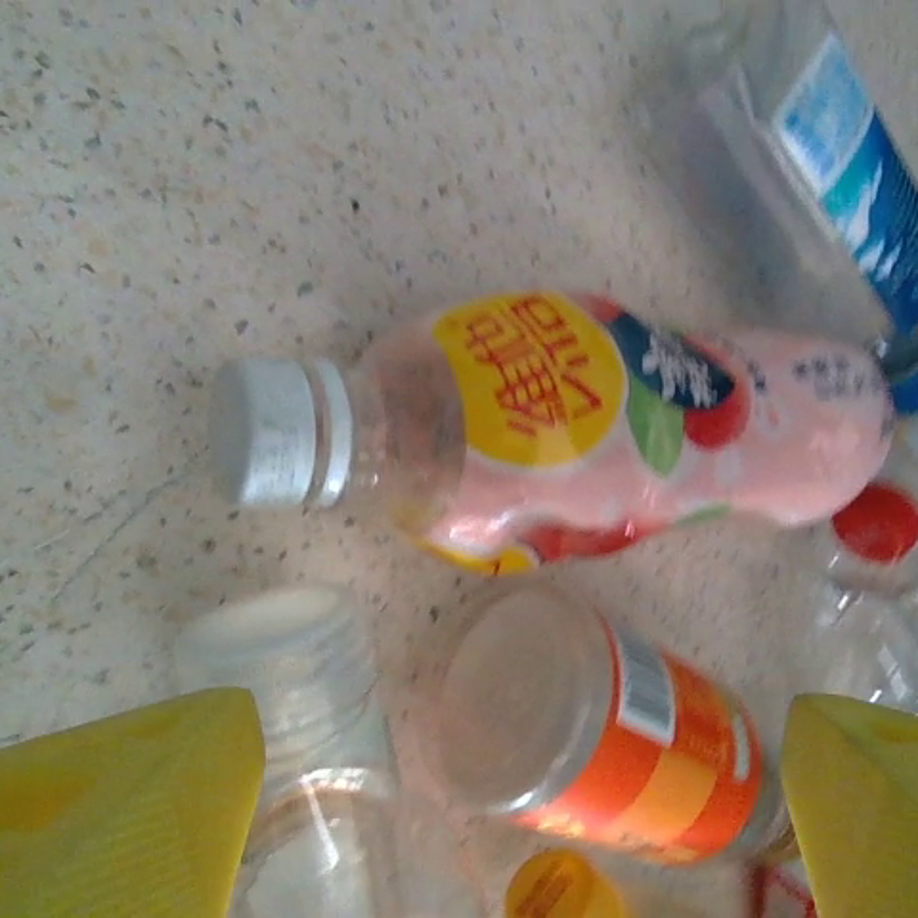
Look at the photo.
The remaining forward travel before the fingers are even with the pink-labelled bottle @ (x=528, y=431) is 0.068 m.
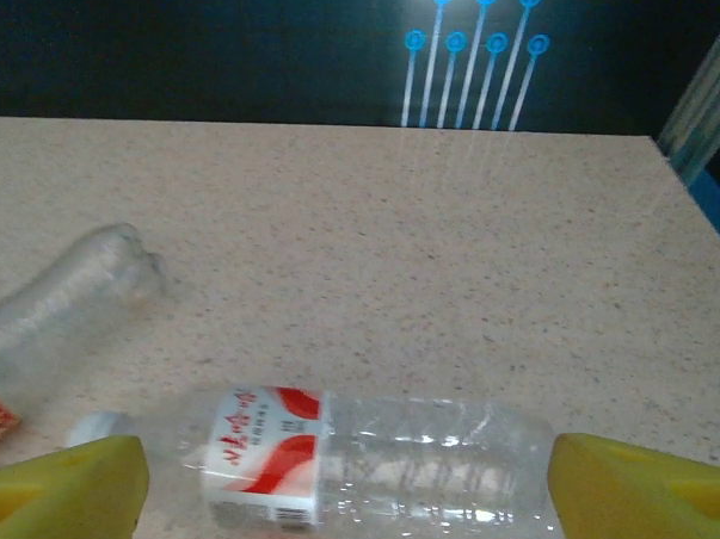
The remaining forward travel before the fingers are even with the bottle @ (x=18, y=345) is 0.137 m.
